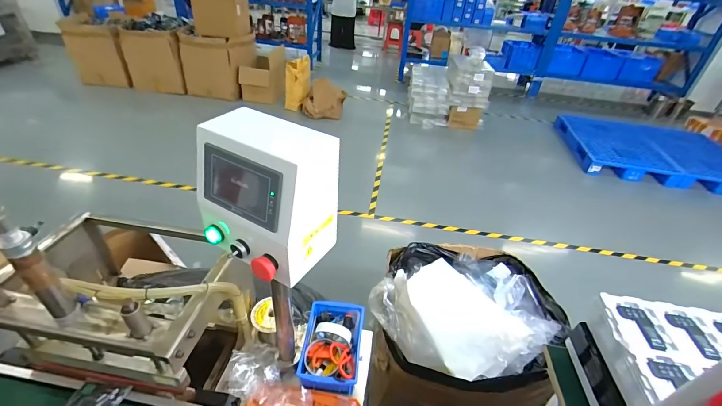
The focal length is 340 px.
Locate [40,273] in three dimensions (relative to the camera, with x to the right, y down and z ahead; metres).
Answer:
(-0.465, 0.102, 0.496)

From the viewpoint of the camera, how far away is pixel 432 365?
98.6cm

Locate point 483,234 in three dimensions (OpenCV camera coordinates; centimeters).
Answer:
(81.6, 21.0, 227.5)

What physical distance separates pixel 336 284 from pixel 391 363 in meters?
0.786

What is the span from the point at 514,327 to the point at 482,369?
166 mm

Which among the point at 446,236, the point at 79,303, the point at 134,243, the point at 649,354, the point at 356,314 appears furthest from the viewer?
the point at 446,236

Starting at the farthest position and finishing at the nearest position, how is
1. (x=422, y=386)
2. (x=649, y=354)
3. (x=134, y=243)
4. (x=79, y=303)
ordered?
(x=134, y=243)
(x=422, y=386)
(x=649, y=354)
(x=79, y=303)

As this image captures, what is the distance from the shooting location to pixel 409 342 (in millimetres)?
1037

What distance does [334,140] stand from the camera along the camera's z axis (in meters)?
0.474

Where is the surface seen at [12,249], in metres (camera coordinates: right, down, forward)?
(-0.471, 0.062, 0.462)

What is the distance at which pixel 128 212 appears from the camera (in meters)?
2.472

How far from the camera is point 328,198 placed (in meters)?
0.519

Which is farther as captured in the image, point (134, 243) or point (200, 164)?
point (134, 243)

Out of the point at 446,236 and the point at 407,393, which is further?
the point at 446,236

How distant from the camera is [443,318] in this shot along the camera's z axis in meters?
1.035

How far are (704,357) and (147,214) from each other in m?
2.853

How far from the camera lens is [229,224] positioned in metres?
0.537

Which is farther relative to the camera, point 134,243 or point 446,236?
point 446,236

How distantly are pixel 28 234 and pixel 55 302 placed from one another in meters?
0.125

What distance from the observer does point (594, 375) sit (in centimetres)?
74.2

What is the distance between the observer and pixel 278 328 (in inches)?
28.66

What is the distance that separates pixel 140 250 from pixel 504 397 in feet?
5.422

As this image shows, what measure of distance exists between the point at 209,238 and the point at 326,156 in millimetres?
226
